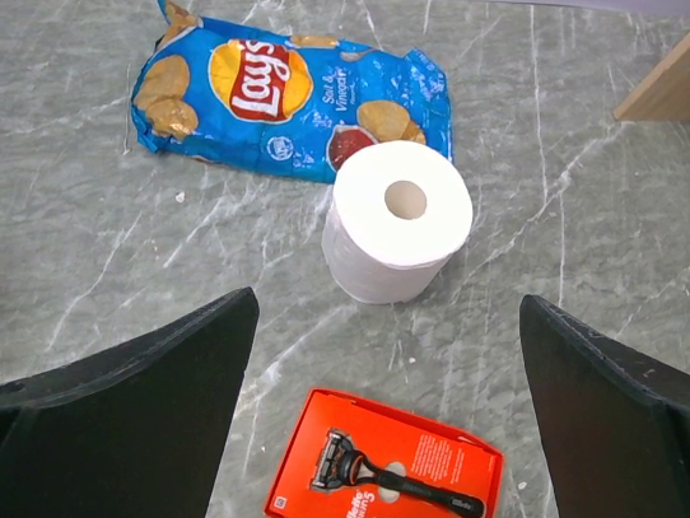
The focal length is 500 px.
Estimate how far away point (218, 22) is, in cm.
51.3
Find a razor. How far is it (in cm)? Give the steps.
Location: (344, 467)
Opposite edges: (319, 457), (483, 512)
Span in the image = sqrt((483 - 319)^2 + (512 - 457)^2) = 173 px
Real span: about 14.0 cm
Depth = focal length * real span / span in the image = 500 * 14.0 / 173 = 40.5 cm
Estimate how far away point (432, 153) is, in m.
0.415
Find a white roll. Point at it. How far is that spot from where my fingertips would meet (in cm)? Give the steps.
Where the fingertips would meet: pixel (385, 304), depth: about 14.9 cm
White roll: pixel (400, 215), depth: about 40.8 cm
Ahead = object depth - fingertip depth = 40.8 - 14.9 = 25.9 cm
Right of the fingertips: about 0.2 cm
Down from the fingertips: about -4.2 cm
Straight-line distance = sqrt(ahead^2 + right^2 + down^2) = sqrt(25.9^2 + 0.2^2 + (-4.2)^2) = 26.2 cm
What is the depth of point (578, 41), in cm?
67.4
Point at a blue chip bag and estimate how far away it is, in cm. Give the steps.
Location: (233, 94)
Opposite edges: (141, 70), (451, 136)
Span in the image = sqrt((451 - 141)^2 + (136 - 70)^2) = 317 px
Real span: about 30.4 cm
Depth = focal length * real span / span in the image = 500 * 30.4 / 317 = 47.9 cm
